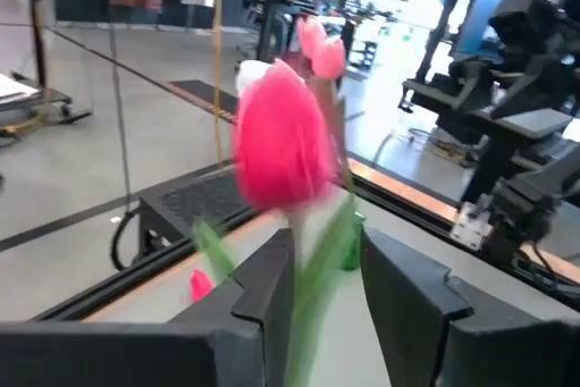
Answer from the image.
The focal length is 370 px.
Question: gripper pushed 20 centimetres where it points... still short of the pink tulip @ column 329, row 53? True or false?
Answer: True.

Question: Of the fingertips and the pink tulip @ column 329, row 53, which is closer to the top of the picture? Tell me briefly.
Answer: The pink tulip @ column 329, row 53 is nearer the top of the picture than the fingertips.

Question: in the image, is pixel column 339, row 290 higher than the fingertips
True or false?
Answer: False.

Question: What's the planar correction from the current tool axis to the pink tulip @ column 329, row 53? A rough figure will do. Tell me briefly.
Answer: Go 3 centimetres to the right and 5 centimetres up.

